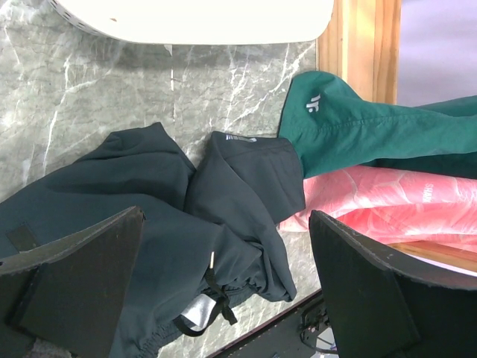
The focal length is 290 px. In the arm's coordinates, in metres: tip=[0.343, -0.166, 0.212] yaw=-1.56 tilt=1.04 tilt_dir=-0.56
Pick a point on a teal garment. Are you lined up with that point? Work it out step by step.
Teal garment: pixel (335, 130)
Where the gripper would land, going straight down: (112, 189)
Error right in the image ~ 0.275 m
Error up in the image ~ 0.072 m
Image right, in the arm's axes = (cos(yaw), sin(yaw)) = (cos(-1.56), sin(-1.56)) = (0.011, -1.000)
Image up, in the arm's axes = (-sin(yaw), cos(yaw)) = (1.000, 0.011)
Move = error right * image right + error up * image up = 0.275 * (0.011, -1.000) + 0.072 * (1.000, 0.011) = (0.075, -0.274) m
Goal = tip + move = (0.343, -0.166) + (0.075, -0.274) = (0.418, -0.440) m
Length of the move = sqrt(0.075**2 + (-0.274)**2) = 0.284 m
Lined up (within 0.02 m)? 0.284 >= 0.02, so no
